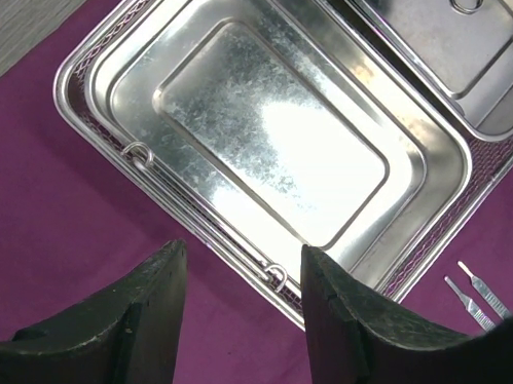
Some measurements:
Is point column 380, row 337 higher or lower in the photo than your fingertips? lower
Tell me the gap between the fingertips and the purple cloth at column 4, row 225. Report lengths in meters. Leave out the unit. 0.230
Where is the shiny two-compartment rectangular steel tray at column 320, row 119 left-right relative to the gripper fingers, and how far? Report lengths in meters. right by 0.057
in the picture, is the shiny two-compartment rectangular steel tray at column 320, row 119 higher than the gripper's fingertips yes
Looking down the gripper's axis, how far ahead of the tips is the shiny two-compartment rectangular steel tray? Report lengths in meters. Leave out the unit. 0.180
